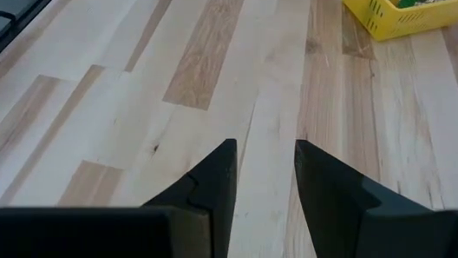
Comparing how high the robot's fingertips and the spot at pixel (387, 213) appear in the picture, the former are higher.
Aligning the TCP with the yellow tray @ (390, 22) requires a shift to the right.
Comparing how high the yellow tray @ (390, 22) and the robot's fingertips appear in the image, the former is higher.
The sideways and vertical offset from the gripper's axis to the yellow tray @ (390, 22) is 15.7 cm right and 3.0 cm up.
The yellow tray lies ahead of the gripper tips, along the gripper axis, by 22.8 cm.
